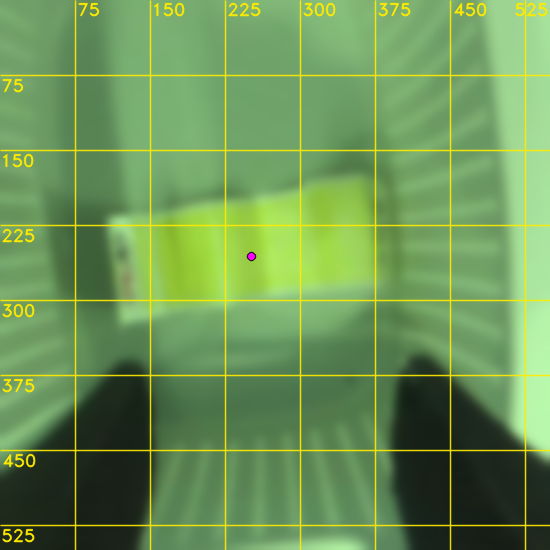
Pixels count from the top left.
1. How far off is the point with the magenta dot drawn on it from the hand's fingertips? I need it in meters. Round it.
0.13 m
